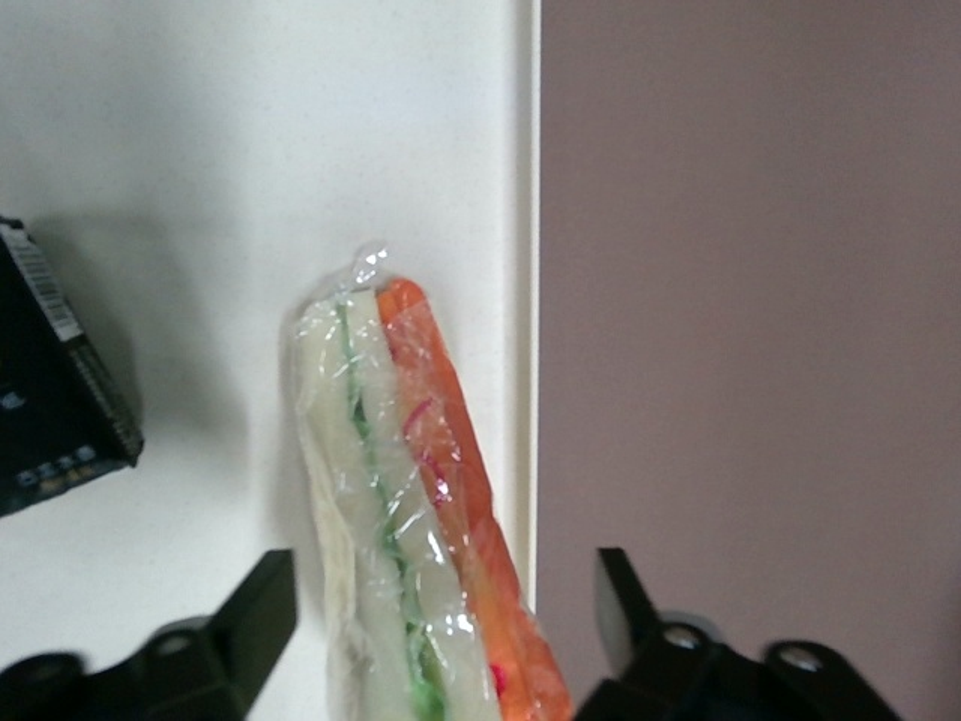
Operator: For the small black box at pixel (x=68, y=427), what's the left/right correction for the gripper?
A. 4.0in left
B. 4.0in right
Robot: A
